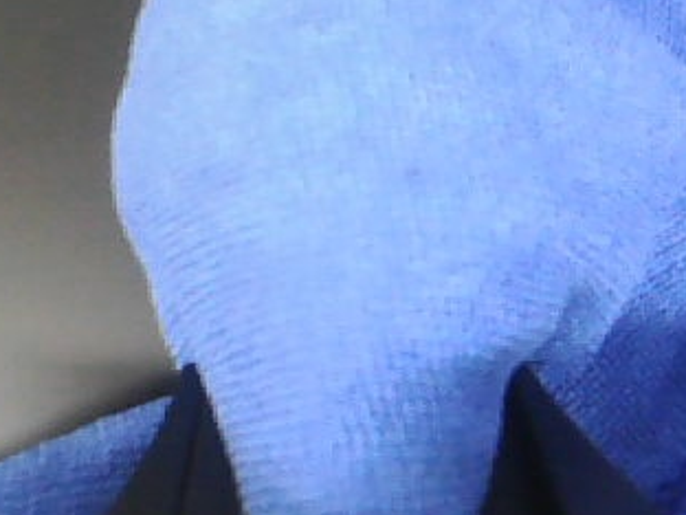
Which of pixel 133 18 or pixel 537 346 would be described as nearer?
pixel 537 346

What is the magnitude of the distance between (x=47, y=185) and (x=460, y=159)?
7.1 centimetres

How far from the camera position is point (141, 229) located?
118 mm

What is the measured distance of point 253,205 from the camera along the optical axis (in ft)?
0.35

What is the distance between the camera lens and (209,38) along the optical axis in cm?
11.5

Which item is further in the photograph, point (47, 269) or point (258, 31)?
point (47, 269)

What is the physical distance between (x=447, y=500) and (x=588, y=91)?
54mm

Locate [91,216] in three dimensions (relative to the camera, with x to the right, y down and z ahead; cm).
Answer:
(-3.6, -0.6, 15.6)

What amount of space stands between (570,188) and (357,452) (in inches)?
1.59

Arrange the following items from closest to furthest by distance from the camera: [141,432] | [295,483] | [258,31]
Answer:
[295,483] → [258,31] → [141,432]

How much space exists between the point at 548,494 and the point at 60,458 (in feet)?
0.29

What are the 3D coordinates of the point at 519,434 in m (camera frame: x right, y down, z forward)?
(0.016, 0.016, 0.099)

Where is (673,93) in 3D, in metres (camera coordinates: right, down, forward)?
(0.041, -0.020, 0.132)

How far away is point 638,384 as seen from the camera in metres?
0.14

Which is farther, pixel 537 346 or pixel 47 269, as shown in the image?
pixel 47 269

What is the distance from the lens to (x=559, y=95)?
12.1cm

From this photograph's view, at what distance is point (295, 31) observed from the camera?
0.11 m

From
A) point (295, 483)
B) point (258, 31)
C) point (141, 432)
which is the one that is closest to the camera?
point (295, 483)

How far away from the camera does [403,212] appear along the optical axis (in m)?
0.11

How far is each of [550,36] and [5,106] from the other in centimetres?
8.0

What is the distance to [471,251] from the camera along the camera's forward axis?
0.351 feet

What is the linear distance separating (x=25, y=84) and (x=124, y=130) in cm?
4.3

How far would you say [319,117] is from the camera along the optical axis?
10.9cm
